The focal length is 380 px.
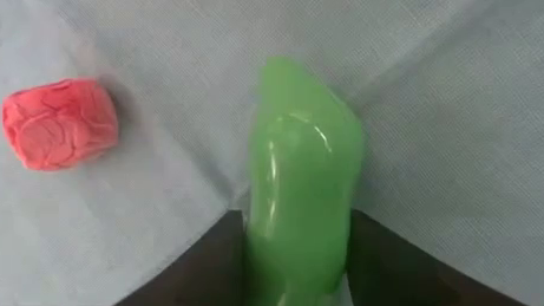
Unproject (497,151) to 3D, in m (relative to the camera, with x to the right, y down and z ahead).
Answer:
(0.055, 0.000, 0.094)

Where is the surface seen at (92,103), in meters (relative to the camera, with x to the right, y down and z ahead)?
(-0.050, -0.014, 0.106)

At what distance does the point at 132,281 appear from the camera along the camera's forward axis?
5.04 inches

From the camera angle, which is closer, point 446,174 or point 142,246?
point 446,174

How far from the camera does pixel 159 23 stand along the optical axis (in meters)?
0.11

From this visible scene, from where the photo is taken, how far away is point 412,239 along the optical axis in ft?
0.34

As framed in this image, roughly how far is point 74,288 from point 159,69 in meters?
0.09

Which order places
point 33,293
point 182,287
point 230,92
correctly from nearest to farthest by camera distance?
point 182,287 < point 230,92 < point 33,293

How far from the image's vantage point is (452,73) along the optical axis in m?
0.09

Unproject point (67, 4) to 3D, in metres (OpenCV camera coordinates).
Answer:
(-0.063, -0.046, 0.117)

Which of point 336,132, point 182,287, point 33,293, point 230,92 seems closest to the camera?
point 182,287

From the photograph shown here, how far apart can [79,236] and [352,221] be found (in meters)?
0.10

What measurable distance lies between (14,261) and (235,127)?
10.6 cm

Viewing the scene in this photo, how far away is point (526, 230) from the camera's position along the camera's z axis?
9.5cm

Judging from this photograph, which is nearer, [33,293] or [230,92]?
[230,92]

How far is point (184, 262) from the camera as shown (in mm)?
70

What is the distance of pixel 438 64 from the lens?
95 millimetres

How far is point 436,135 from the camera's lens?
97mm

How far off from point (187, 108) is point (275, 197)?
4.5 centimetres

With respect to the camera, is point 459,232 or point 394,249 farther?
point 459,232

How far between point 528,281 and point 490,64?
0.06 meters

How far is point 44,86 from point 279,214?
0.239ft

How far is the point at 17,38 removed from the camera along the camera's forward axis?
4.91 inches
